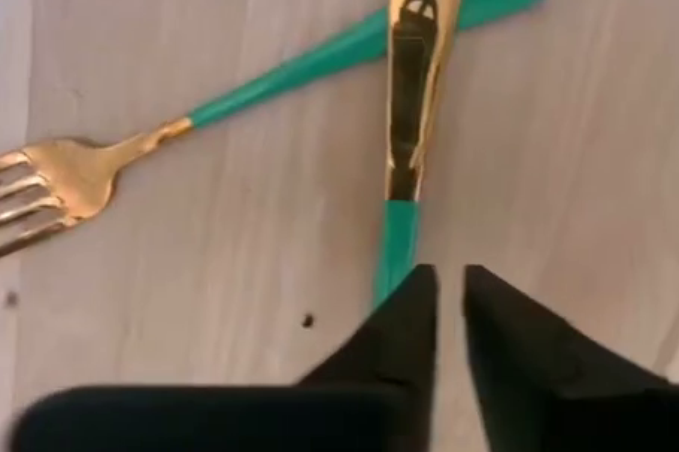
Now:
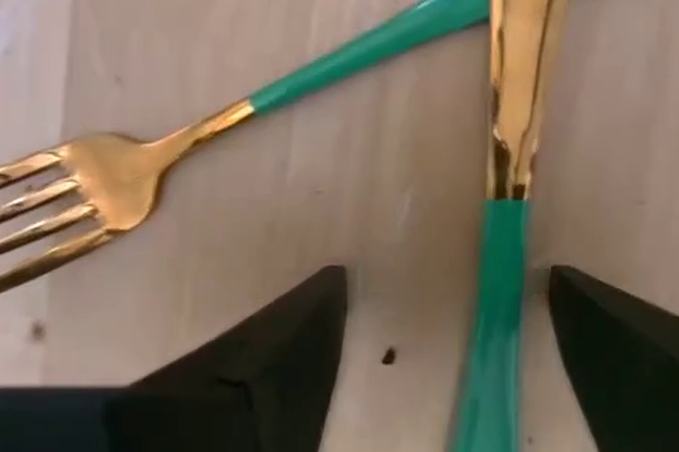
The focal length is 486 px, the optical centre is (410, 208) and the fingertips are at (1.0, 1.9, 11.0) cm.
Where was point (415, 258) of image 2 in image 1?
[326, 247]
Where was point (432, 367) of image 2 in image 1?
[339, 331]
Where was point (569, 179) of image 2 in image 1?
[453, 185]
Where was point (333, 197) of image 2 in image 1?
[260, 196]
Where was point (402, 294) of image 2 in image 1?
[316, 275]
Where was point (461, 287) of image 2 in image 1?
[362, 269]
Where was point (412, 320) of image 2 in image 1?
[325, 294]
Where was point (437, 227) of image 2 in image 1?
[344, 222]
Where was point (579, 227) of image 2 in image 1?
[460, 222]
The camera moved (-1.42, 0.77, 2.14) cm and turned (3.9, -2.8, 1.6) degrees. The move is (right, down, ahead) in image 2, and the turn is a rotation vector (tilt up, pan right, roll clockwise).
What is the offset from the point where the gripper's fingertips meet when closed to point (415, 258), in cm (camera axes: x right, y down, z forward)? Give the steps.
In image 1: (326, 247)
Lens distortion: small
Without the rotation = (326, 247) rotated by (-3.9, 2.8, -1.6) degrees = (351, 282)
Parallax in x = 351 - 415 = -64 px
Pixels from centre = 351 - 410 = -59 px
Depth = (focal length × move right - pixels from centre × move ahead) / parallax = (486 × (-1.42) - (-59) × 2.14) / (-64) = (-690.12 - (-126.26)) / (-64) = -563.86 / (-64) = 8.8 cm
Right of the camera = (x - centre x) × depth / focal length = (415 - 410) × 8.8 / 486 = 0.1 cm
Down from the camera = (y - centre y) × depth / focal length = (258 - 208) × 8.8 / 486 = 0.9 cm
Offset = (right, down, depth) - fingertips = (0.1, 0.9, 8.8) - (1.0, 1.9, 11.0) = (-0.9, -1.0, -2.2) cm
Would closing now pinch that exact spot? maybe
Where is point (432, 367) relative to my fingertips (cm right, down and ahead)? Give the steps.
In image 1: (339, 331)
Lens distortion: small
Without the rotation = (339, 331) rotated by (-3.9, 2.8, -1.6) degrees = (366, 368)
Parallax in x = 366 - 432 = -66 px
Pixels from centre = 366 - 410 = -44 px
Depth = (focal length × move right - pixels from centre × move ahead) / parallax = (486 × (-1.42) - (-44) × 2.14) / (-66) = (-690.12 - (-94.16)) / (-66) = -595.96 / (-66) = 9.0 cm
Right of the camera = (x - centre x) × depth / focal length = (432 - 410) × 9.0 / 486 = 0.4 cm
Down from the camera = (y - centre y) × depth / focal length = (367 - 208) × 9.0 / 486 = 2.9 cm
Offset = (right, down, depth) - fingertips = (0.4, 2.9, 9.0) - (1.0, 1.9, 11.0) = (-0.6, 1.0, -2.0) cm
Would closing now pinch that exact spot? yes
